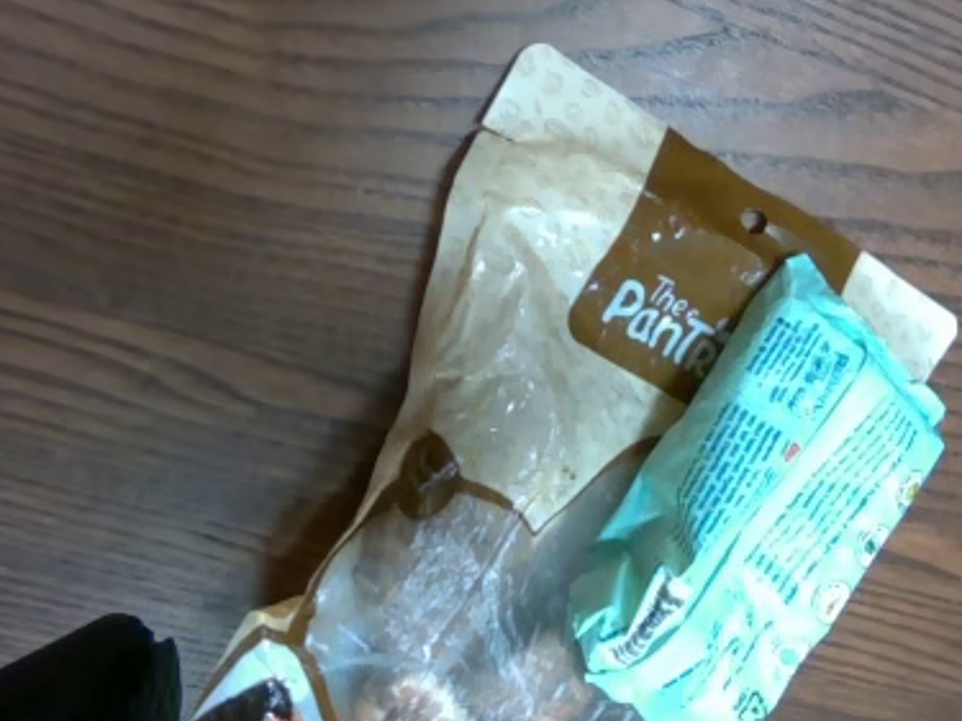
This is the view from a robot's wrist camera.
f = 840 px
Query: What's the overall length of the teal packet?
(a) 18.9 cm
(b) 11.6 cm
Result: b
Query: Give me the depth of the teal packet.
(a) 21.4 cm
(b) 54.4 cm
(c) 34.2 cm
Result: a
